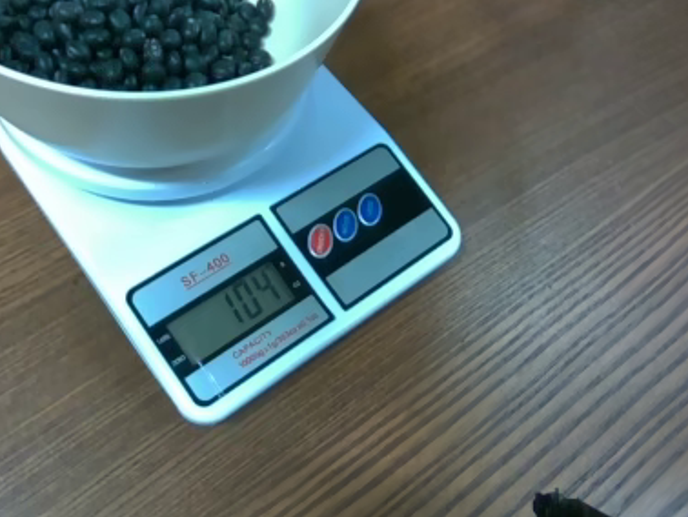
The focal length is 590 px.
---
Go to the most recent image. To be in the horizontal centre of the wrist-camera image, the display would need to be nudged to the right.
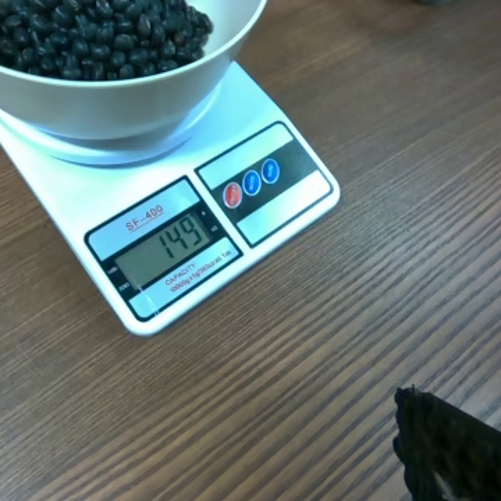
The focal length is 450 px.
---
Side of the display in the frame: left.
